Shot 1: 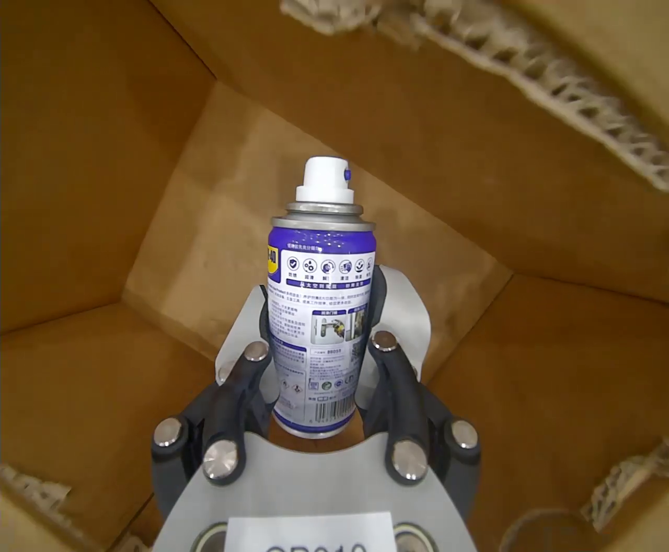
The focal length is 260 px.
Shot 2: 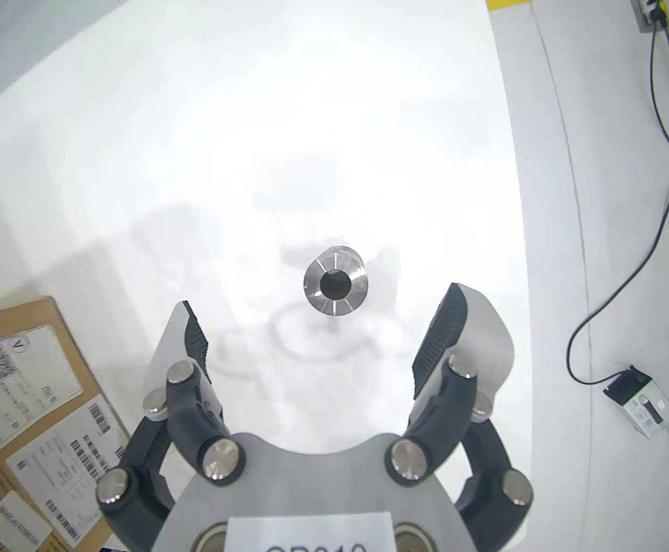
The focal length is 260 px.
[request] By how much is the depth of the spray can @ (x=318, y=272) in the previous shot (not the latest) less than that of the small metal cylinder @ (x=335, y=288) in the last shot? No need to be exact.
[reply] 5 cm.
